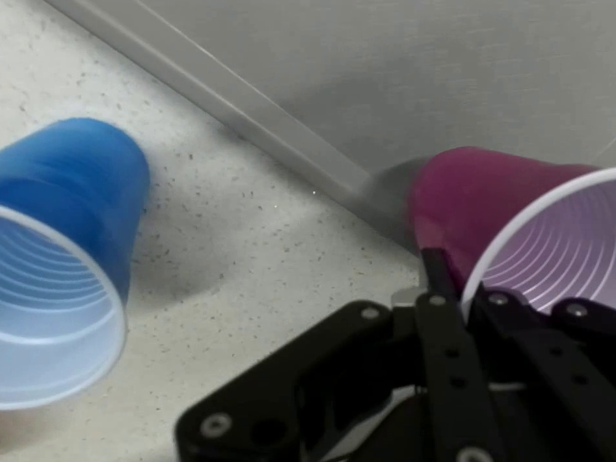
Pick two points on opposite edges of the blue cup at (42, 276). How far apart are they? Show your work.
True size: about 12.0 cm
Edge pixels: (42, 129), (42, 405)
Size in the image = 405 - 129 = 276 px
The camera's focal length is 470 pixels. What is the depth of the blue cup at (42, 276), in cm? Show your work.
Depth = focal length * true size / size in the image = 470 * 12.0 / 276 = 20.4 cm
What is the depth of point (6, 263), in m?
0.215
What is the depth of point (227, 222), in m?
0.283
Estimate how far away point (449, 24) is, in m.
0.239
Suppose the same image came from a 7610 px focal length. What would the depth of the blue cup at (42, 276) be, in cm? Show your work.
Depth = focal length * true size / size in the image = 7610 * 12.0 / 276 = 330.9 cm
